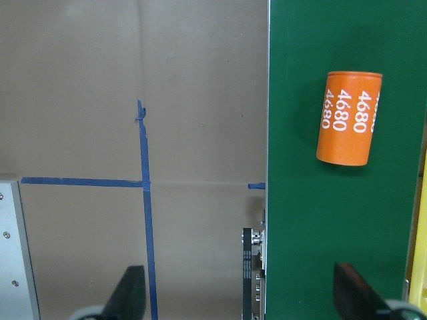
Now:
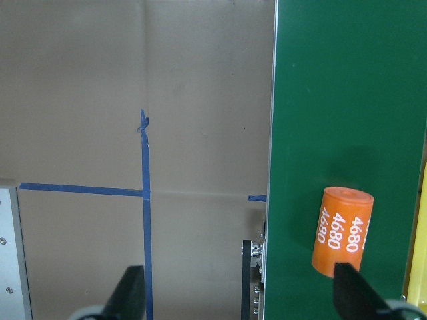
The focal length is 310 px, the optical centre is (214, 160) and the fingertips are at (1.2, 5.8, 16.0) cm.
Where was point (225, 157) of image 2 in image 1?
[224, 145]
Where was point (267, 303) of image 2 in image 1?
[268, 294]
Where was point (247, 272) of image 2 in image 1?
[248, 260]
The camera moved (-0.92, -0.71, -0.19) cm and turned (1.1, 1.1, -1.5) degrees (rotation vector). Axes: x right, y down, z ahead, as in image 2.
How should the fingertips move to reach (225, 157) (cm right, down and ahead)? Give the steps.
In image 1: (224, 145)
Lens distortion: small
Without the rotation = (224, 145) rotated by (-1.1, -1.1, 1.5) degrees = (218, 151)
Shift in x = 218 - 225 = -7 px, too small to triangulate
Depth ≈ 39.8 cm
Right of the camera = (x - centre x) × depth / focal length = (225 - 214) × 39.8 / 310 = 1.4 cm
Down from the camera = (y - centre y) × depth / focal length = (157 - 160) × 39.8 / 310 = -0.4 cm
Offset = (right, down, depth) - fingertips = (1.4, -0.4, 39.8) - (1.2, 5.8, 16.0) = (0.2, -6.2, 23.8) cm
Is that point where the fingertips would close? no
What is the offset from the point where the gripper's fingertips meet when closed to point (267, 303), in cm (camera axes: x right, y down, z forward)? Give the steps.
In image 1: (268, 294)
Lens distortion: small
Without the rotation = (268, 294) rotated by (-1.1, -1.1, 1.5) degrees = (259, 302)
Shift in x = 259 - 267 = -8 px, too small to triangulate
Depth ≈ 35.0 cm
Right of the camera = (x - centre x) × depth / focal length = (267 - 214) × 35.0 / 310 = 6.0 cm
Down from the camera = (y - centre y) × depth / focal length = (303 - 160) × 35.0 / 310 = 16.1 cm
Offset = (right, down, depth) - fingertips = (6.0, 16.1, 35.0) - (1.2, 5.8, 16.0) = (4.8, 10.3, 19.0) cm
Is that point where the fingertips would close? no
